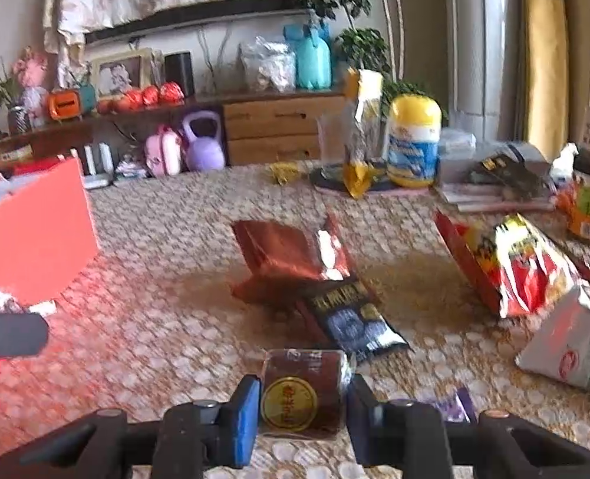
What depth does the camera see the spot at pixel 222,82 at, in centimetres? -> 183.3
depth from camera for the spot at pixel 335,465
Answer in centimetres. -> 18.3
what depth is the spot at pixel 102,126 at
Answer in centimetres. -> 170.0
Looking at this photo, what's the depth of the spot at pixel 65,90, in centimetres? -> 162.7
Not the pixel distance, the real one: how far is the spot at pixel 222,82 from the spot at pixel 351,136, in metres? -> 1.515
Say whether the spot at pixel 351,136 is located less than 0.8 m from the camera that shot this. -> Yes.
